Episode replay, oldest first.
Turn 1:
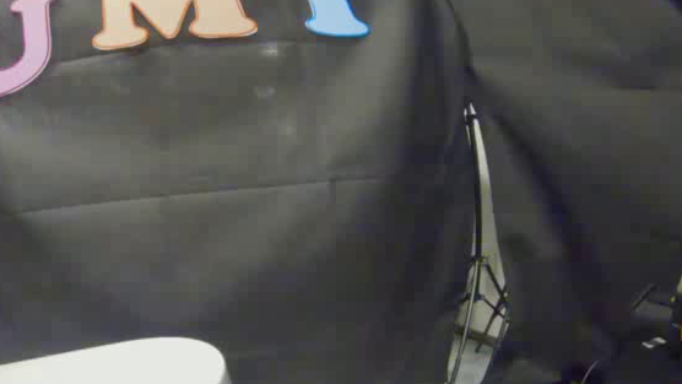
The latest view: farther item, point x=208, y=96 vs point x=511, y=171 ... Point x=511, y=171
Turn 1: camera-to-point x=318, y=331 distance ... 84.3 centimetres
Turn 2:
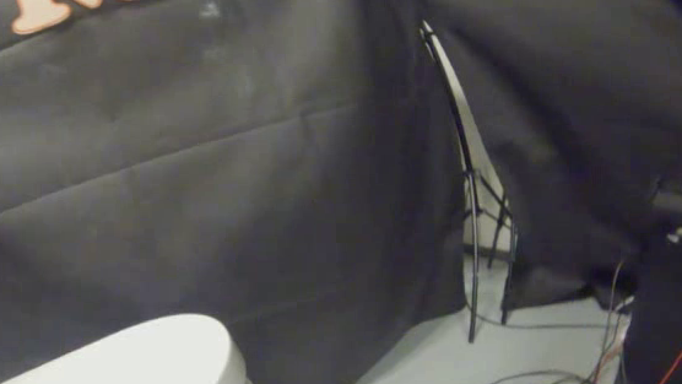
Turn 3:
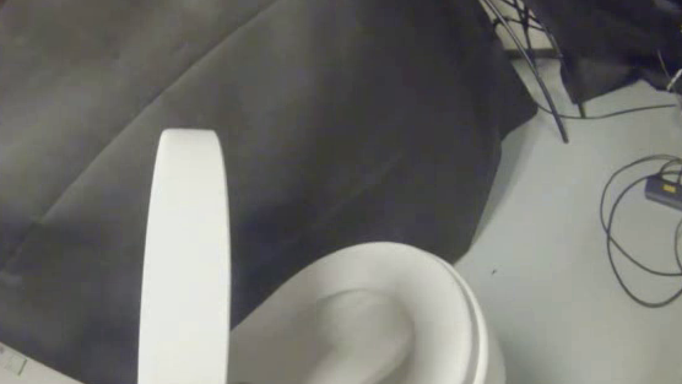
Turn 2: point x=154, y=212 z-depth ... 69.0 centimetres
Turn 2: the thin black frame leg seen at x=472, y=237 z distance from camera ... 108.4 centimetres
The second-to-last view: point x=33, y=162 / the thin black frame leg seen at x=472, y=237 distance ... 106.8 centimetres
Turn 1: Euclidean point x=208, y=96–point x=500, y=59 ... 79.3 centimetres
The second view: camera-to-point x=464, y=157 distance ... 101.7 centimetres
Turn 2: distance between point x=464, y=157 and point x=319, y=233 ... 46.8 centimetres
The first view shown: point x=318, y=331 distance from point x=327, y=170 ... 40.6 centimetres
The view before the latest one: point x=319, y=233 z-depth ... 81.6 centimetres
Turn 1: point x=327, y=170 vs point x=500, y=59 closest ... Point x=327, y=170
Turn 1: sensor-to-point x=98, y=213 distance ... 70.5 centimetres
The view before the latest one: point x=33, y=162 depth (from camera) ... 60.1 centimetres
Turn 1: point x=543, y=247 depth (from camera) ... 100.4 centimetres
